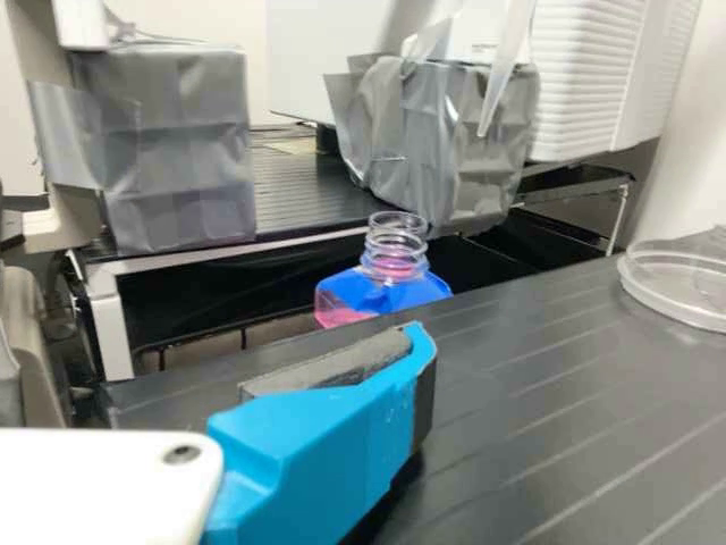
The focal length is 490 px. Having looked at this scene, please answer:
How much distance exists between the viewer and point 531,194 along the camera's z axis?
505 millimetres

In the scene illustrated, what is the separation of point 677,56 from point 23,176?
1.053 meters

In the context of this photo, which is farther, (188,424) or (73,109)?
(73,109)

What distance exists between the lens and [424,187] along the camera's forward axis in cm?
38.4

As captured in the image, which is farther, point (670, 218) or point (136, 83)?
point (670, 218)

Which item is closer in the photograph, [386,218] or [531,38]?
[386,218]

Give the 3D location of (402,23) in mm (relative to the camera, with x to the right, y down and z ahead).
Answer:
(37, -234, 468)

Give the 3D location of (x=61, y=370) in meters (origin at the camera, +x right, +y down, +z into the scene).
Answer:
(-0.227, 0.074, 0.377)

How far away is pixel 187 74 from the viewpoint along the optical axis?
27.8 centimetres

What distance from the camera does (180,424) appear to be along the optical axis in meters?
0.172

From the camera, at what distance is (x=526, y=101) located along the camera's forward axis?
0.383 metres

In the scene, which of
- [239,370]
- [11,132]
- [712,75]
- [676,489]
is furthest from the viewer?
[11,132]

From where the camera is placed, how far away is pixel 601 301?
278mm

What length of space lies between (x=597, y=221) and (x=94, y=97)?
603 mm

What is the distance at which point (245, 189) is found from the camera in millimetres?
316

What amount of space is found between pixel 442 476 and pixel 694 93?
654 mm

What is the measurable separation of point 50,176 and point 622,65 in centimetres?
46.1

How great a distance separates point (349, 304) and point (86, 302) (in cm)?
15.9

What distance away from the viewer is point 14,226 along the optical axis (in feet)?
0.957

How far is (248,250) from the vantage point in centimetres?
34.1

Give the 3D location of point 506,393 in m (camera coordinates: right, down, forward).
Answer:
(0.057, 0.048, 0.196)

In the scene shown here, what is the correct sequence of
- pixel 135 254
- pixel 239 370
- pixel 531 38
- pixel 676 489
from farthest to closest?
pixel 531 38 → pixel 135 254 → pixel 239 370 → pixel 676 489

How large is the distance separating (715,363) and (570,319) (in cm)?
6.3
